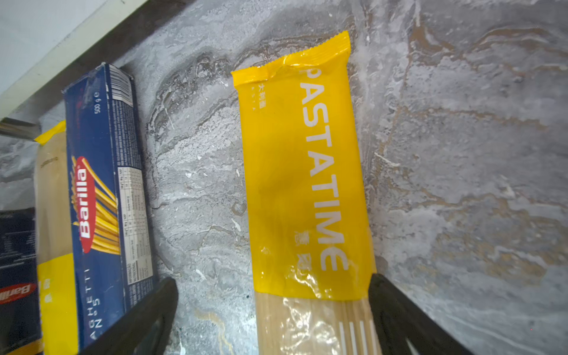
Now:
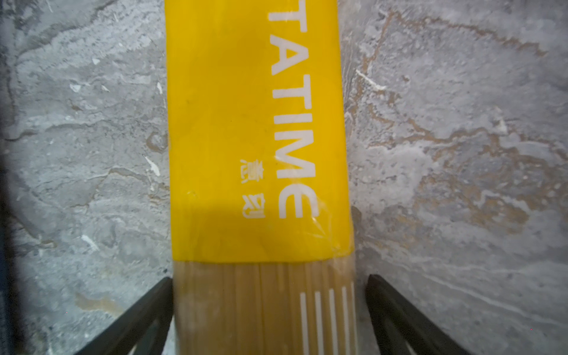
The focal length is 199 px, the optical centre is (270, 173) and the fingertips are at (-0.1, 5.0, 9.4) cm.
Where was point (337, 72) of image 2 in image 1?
[356, 169]
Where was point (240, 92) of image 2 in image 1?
[292, 187]
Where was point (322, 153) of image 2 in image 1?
[348, 227]
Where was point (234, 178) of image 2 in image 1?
[290, 242]
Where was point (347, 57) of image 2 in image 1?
[366, 143]
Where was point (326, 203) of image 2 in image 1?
[353, 261]
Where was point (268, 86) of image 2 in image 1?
[308, 183]
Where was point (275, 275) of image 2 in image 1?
[321, 308]
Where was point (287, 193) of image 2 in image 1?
[326, 254]
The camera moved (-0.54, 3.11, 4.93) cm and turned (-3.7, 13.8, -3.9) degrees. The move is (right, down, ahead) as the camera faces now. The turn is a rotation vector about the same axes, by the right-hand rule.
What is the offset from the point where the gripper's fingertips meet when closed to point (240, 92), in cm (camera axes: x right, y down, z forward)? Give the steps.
Same point in image 1: (292, 187)
Lens distortion: small, but non-square pixels can throw off triangulation
Estimated depth ≈ 8.2 cm
Right of the camera ≈ -1.2 cm
Down from the camera ≈ -3.1 cm
From the fingertips = (right, down, depth) - fingertips = (-1.2, -3.1, 8.2) - (-0.1, 5.0, 9.4) = (-1.1, -8.1, -1.2) cm
Is that point where the fingertips would close? no
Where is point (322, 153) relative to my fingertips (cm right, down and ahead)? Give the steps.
Same point in image 1: (348, 227)
Lens distortion: small, but non-square pixels can throw off triangulation
Estimated depth ≈ 7.9 cm
Right of the camera = (x - centre x) · depth / focal length = (322 - 270) · 7.9 / 199 = 2.1 cm
Down from the camera = (y - centre y) · depth / focal length = (153 - 173) · 7.9 / 199 = -0.8 cm
From the fingertips = (right, down, depth) - fingertips = (2.1, -0.8, 7.9) - (-0.1, 5.0, 9.4) = (2.2, -5.8, -1.5) cm
Is that point where the fingertips would close? no
